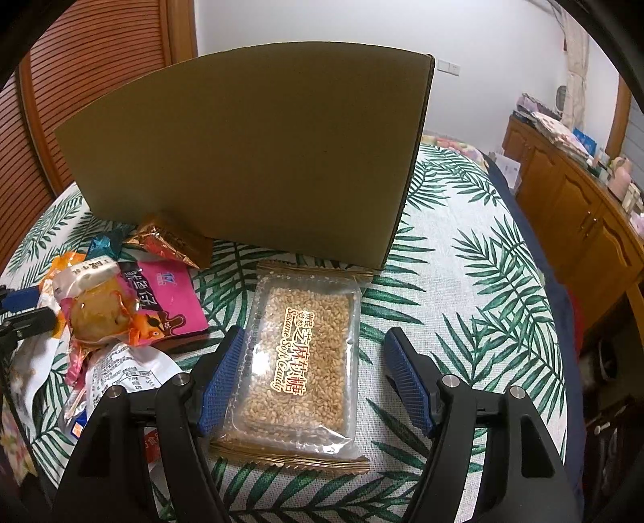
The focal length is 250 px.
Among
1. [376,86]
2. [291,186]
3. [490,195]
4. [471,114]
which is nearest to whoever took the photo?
[376,86]

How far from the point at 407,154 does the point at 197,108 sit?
9.9 centimetres

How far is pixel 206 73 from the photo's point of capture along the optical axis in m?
0.08

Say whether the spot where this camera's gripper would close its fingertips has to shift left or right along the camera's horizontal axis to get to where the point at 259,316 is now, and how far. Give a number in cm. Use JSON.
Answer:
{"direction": "left", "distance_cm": 2.8}

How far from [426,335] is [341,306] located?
5.2cm

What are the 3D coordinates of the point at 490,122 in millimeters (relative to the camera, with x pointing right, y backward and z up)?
(1384, -1343, 1143)

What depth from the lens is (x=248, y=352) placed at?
104mm

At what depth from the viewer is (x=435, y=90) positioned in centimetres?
132.5

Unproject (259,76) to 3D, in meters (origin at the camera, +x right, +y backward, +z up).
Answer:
(-0.023, -0.076, 0.077)

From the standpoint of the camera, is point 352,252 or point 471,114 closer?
point 352,252

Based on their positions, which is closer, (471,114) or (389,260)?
(389,260)

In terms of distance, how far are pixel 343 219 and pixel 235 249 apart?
0.08m

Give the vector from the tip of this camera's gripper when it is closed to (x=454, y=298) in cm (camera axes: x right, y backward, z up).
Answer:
(8.7, -0.9, 1.7)

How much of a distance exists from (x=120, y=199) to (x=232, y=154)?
0.14 m

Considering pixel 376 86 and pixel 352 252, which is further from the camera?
pixel 352 252

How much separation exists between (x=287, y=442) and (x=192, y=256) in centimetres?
12.5

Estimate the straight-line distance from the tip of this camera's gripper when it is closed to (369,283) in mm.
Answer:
45

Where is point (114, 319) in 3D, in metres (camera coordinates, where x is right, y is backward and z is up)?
(-0.107, -0.097, -0.028)

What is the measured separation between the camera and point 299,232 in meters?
0.14

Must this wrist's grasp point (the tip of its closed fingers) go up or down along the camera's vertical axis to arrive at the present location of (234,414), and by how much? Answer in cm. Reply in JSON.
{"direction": "down", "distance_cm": 2.4}

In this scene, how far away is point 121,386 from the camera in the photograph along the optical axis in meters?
0.06

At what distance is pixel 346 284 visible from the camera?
130mm

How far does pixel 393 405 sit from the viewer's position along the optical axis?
10.0cm

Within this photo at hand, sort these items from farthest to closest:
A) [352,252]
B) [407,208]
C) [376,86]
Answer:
[407,208], [352,252], [376,86]

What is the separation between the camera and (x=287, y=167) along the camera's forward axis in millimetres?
110

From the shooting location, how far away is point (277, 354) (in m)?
0.10

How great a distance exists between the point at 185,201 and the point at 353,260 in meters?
0.12
